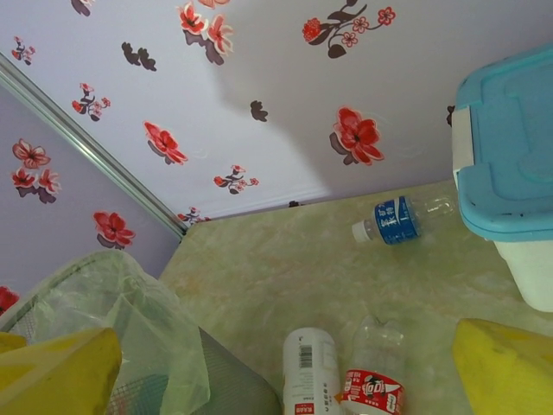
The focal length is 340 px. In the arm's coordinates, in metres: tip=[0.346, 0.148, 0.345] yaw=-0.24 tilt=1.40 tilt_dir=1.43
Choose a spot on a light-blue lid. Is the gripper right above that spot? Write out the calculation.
Light-blue lid: at (510, 173)
Where the gripper would land: below the picture
Gap right in the picture ≈ 0.129 m
Gap up in the picture ≈ 0.179 m
Picture right, in the arm's axes = (cos(yaw), sin(yaw)) = (cos(-0.24), sin(-0.24)) = (0.971, -0.238)
Picture up, in the arm's axes = (-sin(yaw), cos(yaw)) = (0.238, 0.971)
Move = gap right × picture right + gap up × picture up = 0.129 × (0.971, -0.238) + 0.179 × (0.238, 0.971) = (0.168, 0.143) m
New position = tip + move = (0.346, 0.148) + (0.168, 0.143) = (0.514, 0.291) m
Length of the move = √(0.168² + 0.143²) = 0.221 m
Lined up (within 0.02 m)? 0.221 ≥ 0.02, so no
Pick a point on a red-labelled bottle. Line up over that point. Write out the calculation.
Red-labelled bottle: at (373, 380)
Where the gripper would land: below the picture
Gap right in the picture ≈ -0.057 m
Gap up in the picture ≈ 0.116 m
Picture right, in the arm's axes = (cos(yaw), sin(yaw)) = (cos(-0.24), sin(-0.24)) = (0.971, -0.238)
Picture up, in the arm's axes = (-sin(yaw), cos(yaw)) = (0.238, 0.971)
Move = gap right × picture right + gap up × picture up = -0.057 × (0.971, -0.238) + 0.116 × (0.238, 0.971) = (-0.028, 0.126) m
New position = tip + move = (0.346, 0.148) + (-0.028, 0.126) = (0.318, 0.274) m
Length of the move = √((-0.028)² + 0.126²) = 0.129 m
Lined up before moving (within 0.02 m)? 0.129 ≥ 0.02, so no
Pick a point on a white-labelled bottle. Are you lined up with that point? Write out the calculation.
White-labelled bottle: at (311, 373)
Where the gripper would land: below the picture
Gap right in the picture ≈ -0.123 m
Gap up in the picture ≈ 0.141 m
Picture right, in the arm's axes = (cos(yaw), sin(yaw)) = (cos(-0.24), sin(-0.24)) = (0.971, -0.238)
Picture up, in the arm's axes = (-sin(yaw), cos(yaw)) = (0.238, 0.971)
Move = gap right × picture right + gap up × picture up = -0.123 × (0.971, -0.238) + 0.141 × (0.238, 0.971) = (-0.086, 0.166) m
New position = tip + move = (0.346, 0.148) + (-0.086, 0.166) = (0.260, 0.314) m
Length of the move = √((-0.086)² + 0.166²) = 0.187 m
Lined up (within 0.02 m)? 0.187 ≥ 0.02, so no
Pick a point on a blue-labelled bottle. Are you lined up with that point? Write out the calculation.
Blue-labelled bottle: at (397, 220)
Where the gripper would land: below the picture
Gap right in the picture ≈ 0.030 m
Gap up in the picture ≈ 0.312 m
Picture right, in the arm's axes = (cos(yaw), sin(yaw)) = (cos(-0.24), sin(-0.24)) = (0.971, -0.238)
Picture up, in the arm's axes = (-sin(yaw), cos(yaw)) = (0.238, 0.971)
Move = gap right × picture right + gap up × picture up = 0.030 × (0.971, -0.238) + 0.312 × (0.238, 0.971) = (0.103, 0.296) m
New position = tip + move = (0.346, 0.148) + (0.103, 0.296) = (0.449, 0.444) m
Length of the move = √(0.103² + 0.296²) = 0.313 m
Lined up (within 0.02 m)? 0.313 ≥ 0.02, so no
